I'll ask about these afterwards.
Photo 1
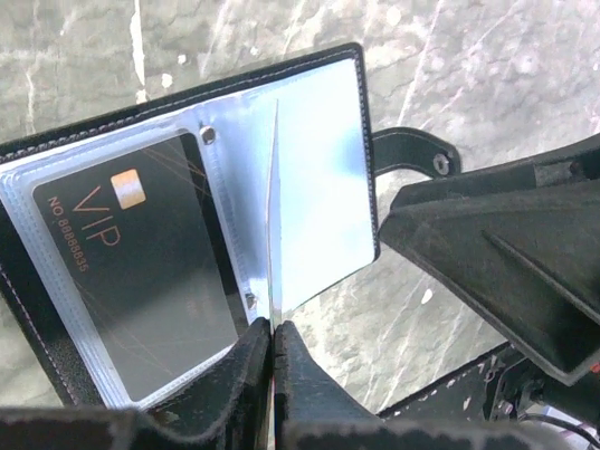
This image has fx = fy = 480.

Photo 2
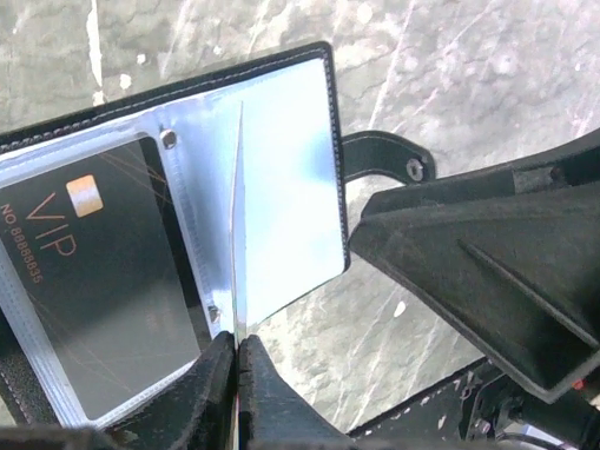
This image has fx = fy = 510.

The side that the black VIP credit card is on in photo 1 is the left.
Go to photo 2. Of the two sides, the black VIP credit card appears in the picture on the left.
